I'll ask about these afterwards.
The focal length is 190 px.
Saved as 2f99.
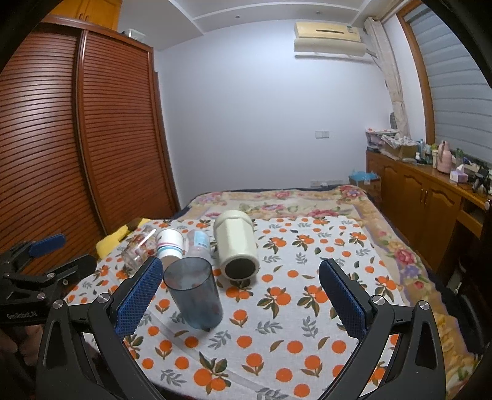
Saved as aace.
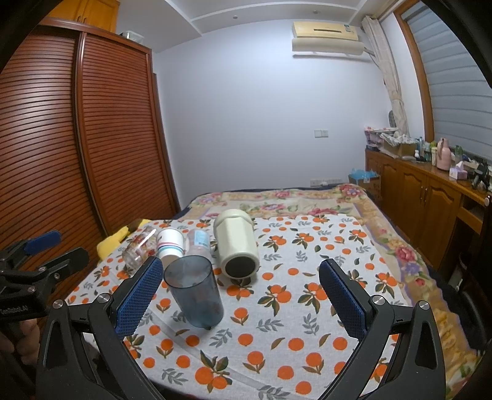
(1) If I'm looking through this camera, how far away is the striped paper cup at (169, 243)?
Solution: 376mm or so.
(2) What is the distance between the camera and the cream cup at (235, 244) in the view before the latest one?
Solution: Roughly 325mm.
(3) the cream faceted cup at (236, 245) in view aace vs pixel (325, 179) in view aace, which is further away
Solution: Pixel (325, 179) in view aace, I'd say.
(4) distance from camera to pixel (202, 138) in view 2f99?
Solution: The camera is 2285mm from pixel (202, 138) in view 2f99.
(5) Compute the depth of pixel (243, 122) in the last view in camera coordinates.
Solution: I'd say 2135mm.
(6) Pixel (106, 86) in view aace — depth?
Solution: Its depth is about 742mm.
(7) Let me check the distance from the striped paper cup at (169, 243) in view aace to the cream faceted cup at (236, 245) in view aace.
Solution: They're about 152mm apart.
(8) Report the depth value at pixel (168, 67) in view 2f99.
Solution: Estimated at 1956mm.
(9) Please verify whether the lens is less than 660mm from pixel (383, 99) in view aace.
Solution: No.
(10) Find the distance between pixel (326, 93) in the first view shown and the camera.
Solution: Approximately 1801mm.
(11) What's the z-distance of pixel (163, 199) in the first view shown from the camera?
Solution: The camera is 1383mm from pixel (163, 199) in the first view shown.
